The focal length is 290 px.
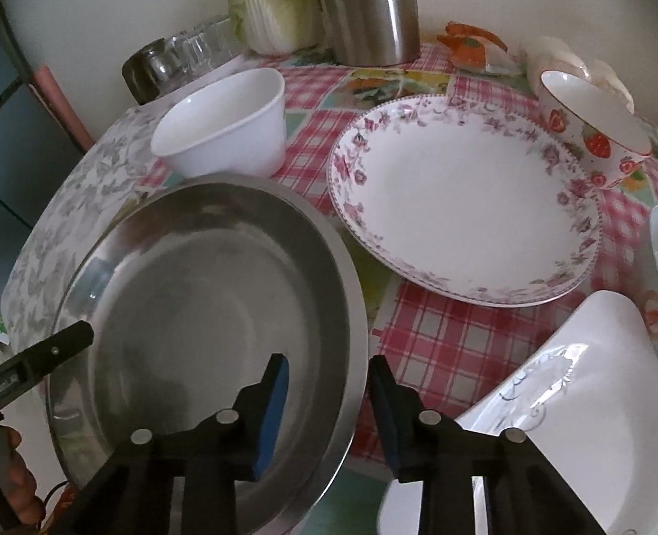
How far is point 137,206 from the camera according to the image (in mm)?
188

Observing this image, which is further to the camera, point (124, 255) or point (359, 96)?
point (359, 96)

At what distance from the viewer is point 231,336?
0.155 meters

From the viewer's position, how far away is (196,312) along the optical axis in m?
0.168

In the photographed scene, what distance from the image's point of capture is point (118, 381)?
15.2 centimetres

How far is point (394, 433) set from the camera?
0.072 meters

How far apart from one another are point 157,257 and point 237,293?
0.284 feet

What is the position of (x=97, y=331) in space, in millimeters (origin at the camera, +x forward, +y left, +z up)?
(174, 184, -47)

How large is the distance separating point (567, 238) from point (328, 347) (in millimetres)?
157

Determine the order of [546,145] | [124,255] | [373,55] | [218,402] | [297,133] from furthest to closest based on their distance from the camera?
[373,55] > [297,133] > [124,255] > [546,145] > [218,402]

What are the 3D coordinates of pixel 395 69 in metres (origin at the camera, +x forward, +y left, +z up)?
(0.289, -0.080, 0.241)

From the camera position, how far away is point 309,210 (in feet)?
0.491

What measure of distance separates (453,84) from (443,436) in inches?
12.77

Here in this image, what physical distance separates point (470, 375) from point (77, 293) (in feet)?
0.904

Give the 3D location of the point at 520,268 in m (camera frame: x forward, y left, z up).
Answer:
(0.137, -0.107, 0.001)

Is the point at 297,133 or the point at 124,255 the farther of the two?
the point at 297,133

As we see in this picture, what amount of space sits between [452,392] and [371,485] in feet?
0.191

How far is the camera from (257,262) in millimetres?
175

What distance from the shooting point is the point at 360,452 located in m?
0.113

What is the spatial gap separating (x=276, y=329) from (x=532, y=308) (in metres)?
0.143

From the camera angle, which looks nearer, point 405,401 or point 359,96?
point 405,401

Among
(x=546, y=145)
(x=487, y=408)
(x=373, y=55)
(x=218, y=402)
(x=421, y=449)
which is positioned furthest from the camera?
(x=373, y=55)

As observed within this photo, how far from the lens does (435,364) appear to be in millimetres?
130
